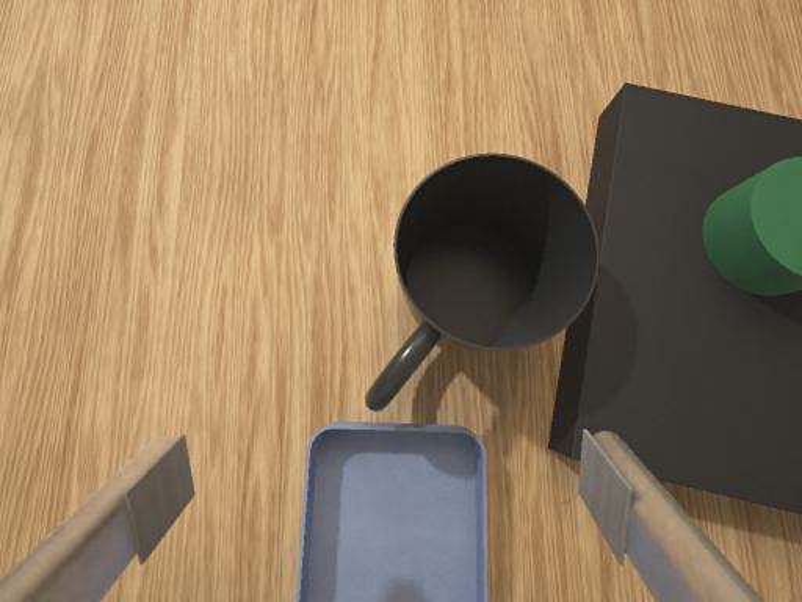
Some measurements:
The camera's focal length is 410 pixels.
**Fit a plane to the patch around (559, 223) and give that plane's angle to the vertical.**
4 degrees

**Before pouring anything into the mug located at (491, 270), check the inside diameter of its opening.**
7.5 centimeters

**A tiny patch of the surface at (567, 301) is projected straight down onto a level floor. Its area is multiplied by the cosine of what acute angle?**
86 degrees

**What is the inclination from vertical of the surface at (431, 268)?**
90 degrees

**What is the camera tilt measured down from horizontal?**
79 degrees

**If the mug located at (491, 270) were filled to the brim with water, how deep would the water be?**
6.1 centimeters

